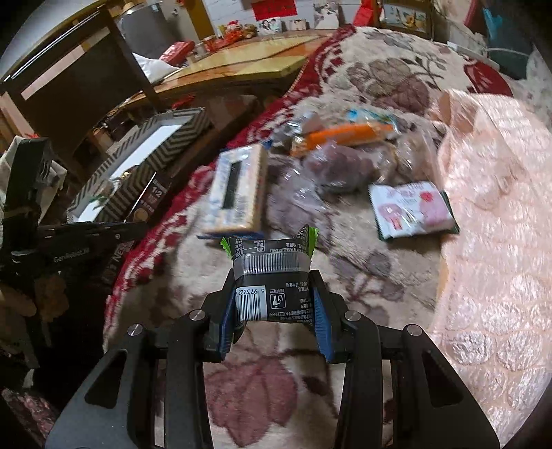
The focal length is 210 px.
Depth estimate for the black green-edged packet at pixel <273, 273>, please. Answer in centimetres.
=> Around 9.5 centimeters.
Depth reading at point <355, 268>? Answer in centimetres.
=> I'd estimate 16.8 centimeters.
What distance is point <288, 196> from the camera at? Answer in centimetres.
=> Point <288, 196> sits about 21.0 centimeters away.
